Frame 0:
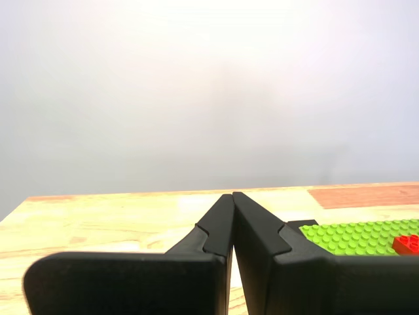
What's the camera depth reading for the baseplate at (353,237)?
38.7 centimetres
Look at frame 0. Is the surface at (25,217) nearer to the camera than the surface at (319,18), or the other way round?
the surface at (25,217)
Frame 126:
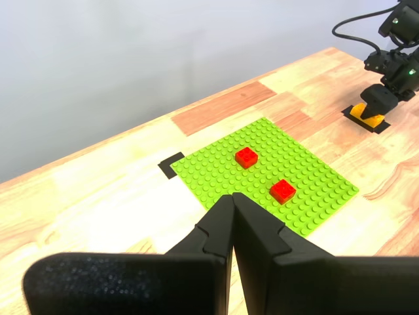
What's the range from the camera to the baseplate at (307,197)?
45.8 centimetres
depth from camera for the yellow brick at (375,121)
58.5 centimetres
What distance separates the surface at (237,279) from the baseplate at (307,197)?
19.3 centimetres
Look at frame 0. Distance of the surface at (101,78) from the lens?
92.5 centimetres
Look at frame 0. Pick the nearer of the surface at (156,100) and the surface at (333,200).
the surface at (333,200)
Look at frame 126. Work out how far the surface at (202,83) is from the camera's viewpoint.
133.8 centimetres
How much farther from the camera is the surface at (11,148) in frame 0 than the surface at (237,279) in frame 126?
60.3 centimetres
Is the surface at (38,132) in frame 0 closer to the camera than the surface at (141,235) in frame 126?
no
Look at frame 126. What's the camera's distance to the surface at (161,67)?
113.7 centimetres
